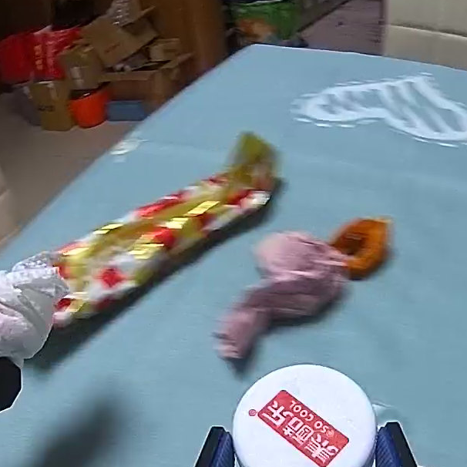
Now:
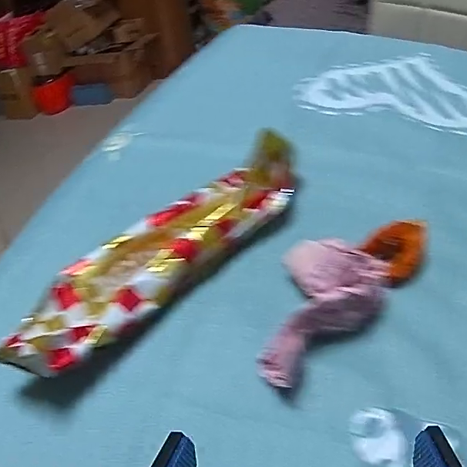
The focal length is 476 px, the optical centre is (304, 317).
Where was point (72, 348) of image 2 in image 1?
[56, 316]
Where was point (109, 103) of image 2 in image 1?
[143, 120]
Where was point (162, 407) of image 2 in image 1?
[127, 374]
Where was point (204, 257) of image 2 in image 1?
[184, 245]
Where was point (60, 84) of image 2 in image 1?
[96, 98]
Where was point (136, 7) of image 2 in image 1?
[173, 27]
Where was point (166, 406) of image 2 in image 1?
[130, 373]
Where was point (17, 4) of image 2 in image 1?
[57, 17]
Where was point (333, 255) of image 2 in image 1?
[295, 245]
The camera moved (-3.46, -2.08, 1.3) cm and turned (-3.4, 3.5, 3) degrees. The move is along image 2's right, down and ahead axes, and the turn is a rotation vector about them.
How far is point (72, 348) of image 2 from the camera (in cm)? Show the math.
Match in image 1: (56, 316)
Lens distortion: too large to triangulate
Estimated depth ≈ 19.2 cm
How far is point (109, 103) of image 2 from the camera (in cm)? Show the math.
Match in image 1: (143, 120)
Lens distortion: too large to triangulate
Estimated depth ≈ 195.8 cm
